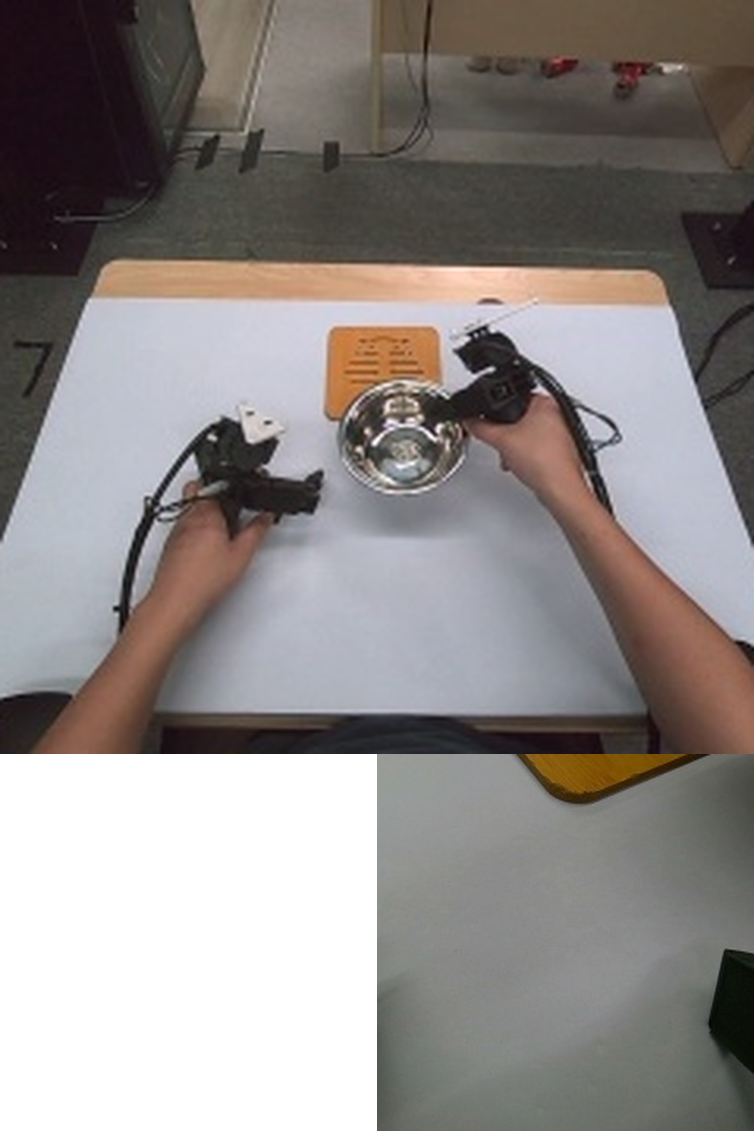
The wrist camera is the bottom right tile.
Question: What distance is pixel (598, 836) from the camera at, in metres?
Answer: About 0.127 metres.

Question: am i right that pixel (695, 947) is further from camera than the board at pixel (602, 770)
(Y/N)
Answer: N.

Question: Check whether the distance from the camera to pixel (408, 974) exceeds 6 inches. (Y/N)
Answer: N.

